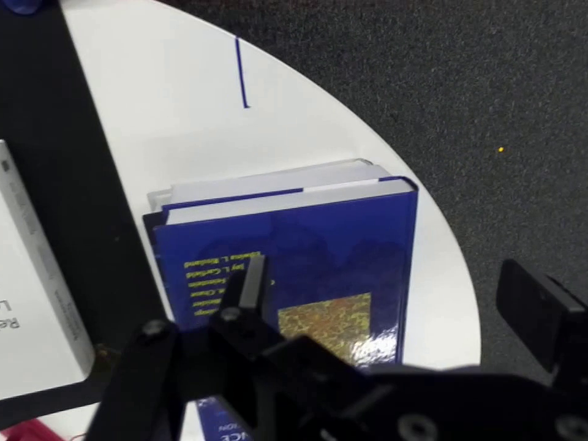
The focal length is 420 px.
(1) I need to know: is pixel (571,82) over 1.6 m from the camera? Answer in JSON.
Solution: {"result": false}
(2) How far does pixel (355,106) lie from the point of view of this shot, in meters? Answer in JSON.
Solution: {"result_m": 1.15}
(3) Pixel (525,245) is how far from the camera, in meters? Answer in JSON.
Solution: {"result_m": 1.51}
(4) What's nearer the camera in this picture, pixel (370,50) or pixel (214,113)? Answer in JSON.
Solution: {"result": "pixel (214,113)"}
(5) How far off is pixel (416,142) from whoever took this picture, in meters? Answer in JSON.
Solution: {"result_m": 1.24}
